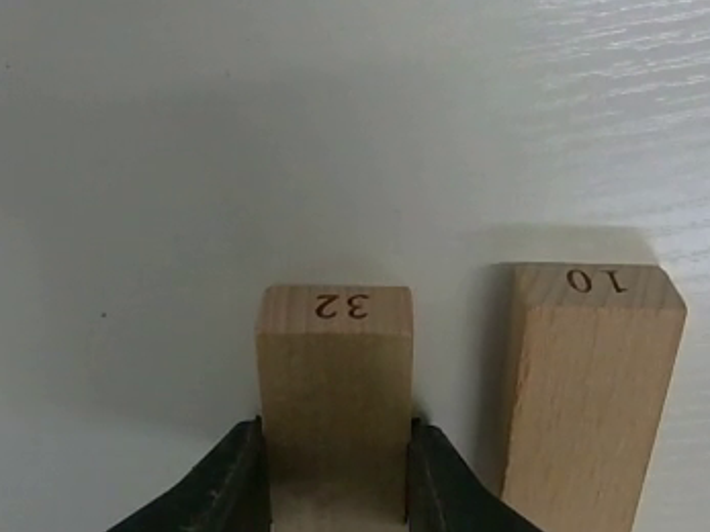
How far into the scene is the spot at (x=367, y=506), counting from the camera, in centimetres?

13.7 centimeters

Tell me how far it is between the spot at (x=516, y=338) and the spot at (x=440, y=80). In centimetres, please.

4.2 centimeters

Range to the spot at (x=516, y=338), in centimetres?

12.8 centimeters

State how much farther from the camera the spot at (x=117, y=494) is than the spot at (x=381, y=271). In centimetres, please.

2.7 centimeters

